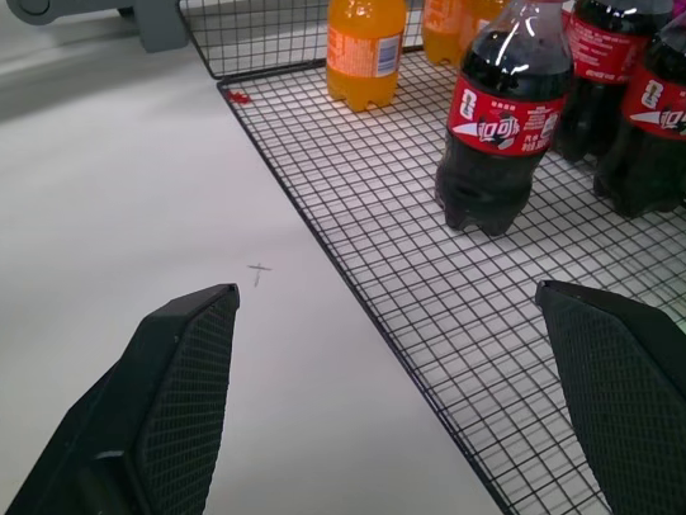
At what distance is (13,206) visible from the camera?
317 millimetres

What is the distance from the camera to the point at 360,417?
232 millimetres

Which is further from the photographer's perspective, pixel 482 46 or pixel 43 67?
pixel 43 67

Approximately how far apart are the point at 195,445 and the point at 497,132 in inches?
9.98

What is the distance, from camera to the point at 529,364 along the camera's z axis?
0.26 meters

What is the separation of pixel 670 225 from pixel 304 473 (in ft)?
0.99

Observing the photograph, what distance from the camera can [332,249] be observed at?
1.018ft

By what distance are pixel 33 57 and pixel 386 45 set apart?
32.3 centimetres

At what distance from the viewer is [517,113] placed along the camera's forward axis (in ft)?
0.89

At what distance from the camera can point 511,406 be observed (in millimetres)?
241

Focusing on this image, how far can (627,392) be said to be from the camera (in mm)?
72

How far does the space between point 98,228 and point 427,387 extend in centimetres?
22.0

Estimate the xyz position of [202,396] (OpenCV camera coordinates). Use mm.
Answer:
(-22, 22, 78)

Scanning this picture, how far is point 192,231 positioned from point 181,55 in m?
0.25

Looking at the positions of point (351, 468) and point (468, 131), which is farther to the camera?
point (468, 131)

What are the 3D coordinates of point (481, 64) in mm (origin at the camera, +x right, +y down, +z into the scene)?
(74, -103, 267)

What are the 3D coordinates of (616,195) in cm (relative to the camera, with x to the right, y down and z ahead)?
(18.9, -4.3, 34.3)

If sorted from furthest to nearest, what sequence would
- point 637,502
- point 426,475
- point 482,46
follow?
point 482,46 → point 426,475 → point 637,502

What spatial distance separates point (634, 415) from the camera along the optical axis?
0.07m

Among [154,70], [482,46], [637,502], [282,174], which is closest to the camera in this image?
[637,502]

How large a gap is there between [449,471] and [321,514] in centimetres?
5.9

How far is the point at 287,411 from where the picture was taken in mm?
231

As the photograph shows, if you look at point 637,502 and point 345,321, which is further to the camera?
point 345,321
